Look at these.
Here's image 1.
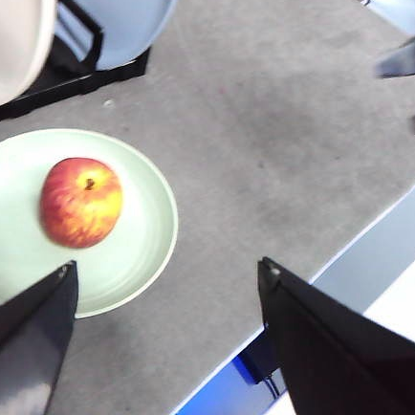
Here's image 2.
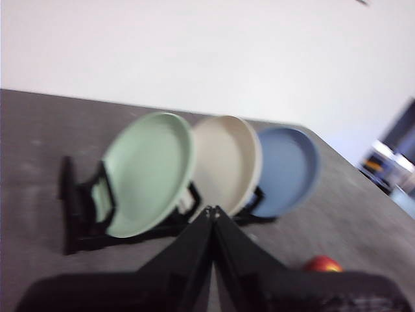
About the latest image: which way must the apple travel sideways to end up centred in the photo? left
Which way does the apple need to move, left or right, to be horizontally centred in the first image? right
